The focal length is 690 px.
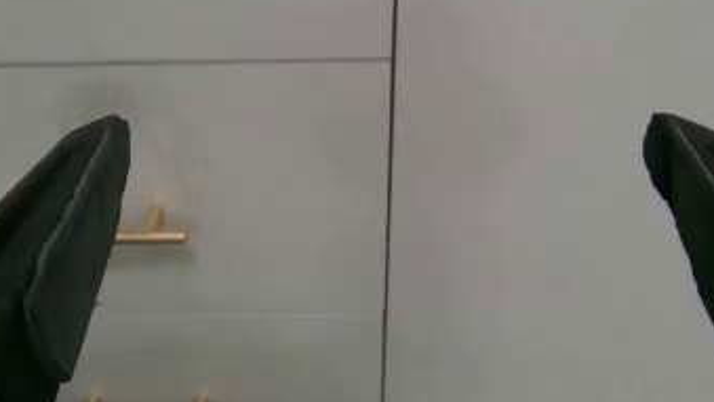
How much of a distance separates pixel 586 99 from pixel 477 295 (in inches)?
7.10

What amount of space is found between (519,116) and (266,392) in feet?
1.098

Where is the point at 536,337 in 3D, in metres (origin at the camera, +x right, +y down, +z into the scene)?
(0.142, 0.108, 0.559)

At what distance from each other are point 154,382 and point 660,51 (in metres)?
0.458

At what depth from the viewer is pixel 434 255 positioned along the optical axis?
0.488 metres

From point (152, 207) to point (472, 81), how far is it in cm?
21.8

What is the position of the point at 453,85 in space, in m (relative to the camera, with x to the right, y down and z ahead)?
(0.055, -0.066, 0.391)

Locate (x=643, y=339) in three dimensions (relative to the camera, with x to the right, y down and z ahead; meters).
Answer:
(0.231, 0.112, 0.570)

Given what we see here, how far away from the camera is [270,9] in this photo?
35.3 cm

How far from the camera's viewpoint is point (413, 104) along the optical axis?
398 millimetres

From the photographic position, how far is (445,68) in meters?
0.383

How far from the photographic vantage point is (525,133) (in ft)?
1.365

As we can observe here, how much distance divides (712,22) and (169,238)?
34.6 cm

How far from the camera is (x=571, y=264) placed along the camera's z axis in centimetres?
50.1

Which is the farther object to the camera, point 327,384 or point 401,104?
point 327,384

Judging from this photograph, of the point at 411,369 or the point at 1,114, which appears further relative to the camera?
the point at 411,369

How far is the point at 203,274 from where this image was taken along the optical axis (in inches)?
19.36

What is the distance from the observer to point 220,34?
0.362m

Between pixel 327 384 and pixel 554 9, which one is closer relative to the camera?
pixel 554 9

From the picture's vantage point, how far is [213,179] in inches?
16.98

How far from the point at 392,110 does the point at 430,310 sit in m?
0.187
